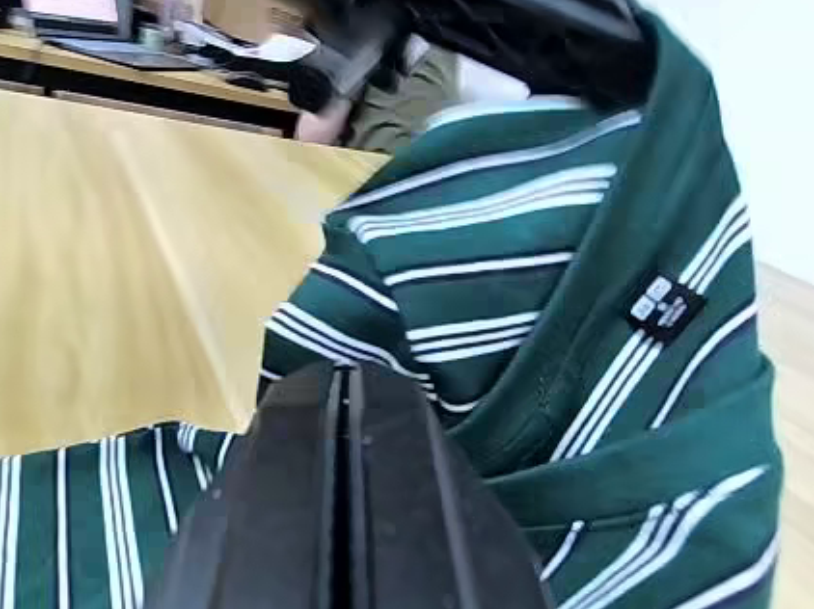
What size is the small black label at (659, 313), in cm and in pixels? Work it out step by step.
Actual span ≈ 1.5 cm
Edges: (644, 333), (684, 285)
Span in the image = √((684 − 644)² + (333 − 285)²) = 62 px
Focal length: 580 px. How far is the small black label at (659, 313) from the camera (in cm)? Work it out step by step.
Distance = focal length × actual span ÷ span in the image = 580 × 1.5 ÷ 62 = 14.0 cm
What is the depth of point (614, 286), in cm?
14.4
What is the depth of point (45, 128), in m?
0.640
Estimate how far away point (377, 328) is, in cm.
14.5
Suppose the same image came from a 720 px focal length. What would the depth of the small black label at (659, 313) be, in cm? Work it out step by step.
Distance = focal length × actual span ÷ span in the image = 720 × 1.5 ÷ 62 = 17.4 cm
